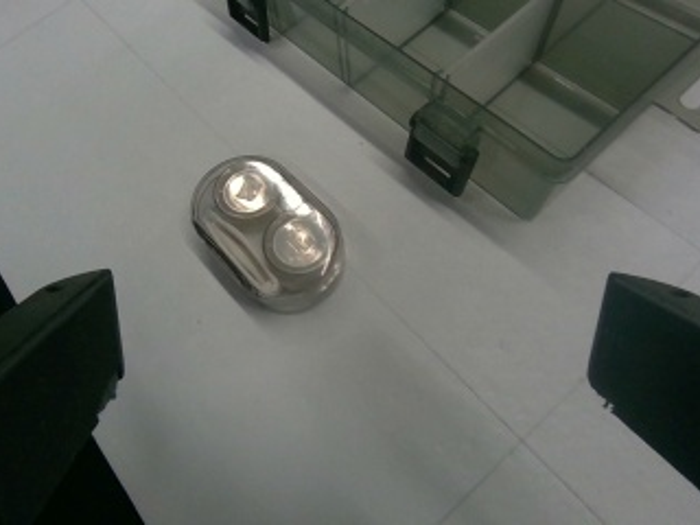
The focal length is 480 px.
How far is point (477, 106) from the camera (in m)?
0.15
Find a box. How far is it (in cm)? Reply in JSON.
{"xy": [504, 75], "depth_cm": 18.9}
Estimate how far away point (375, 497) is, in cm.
14.9
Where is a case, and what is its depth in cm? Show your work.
Pixel: (270, 232)
Opposite edges: (228, 266), (312, 195)
Span in pixels = √((312 − 228)² + (266 − 195)²) = 110 px
Physical span ≈ 4.0 cm
Depth = focal length × physical span / span in pixels = 480 × 4.0 / 110 = 17.5 cm
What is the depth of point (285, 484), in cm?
15.3
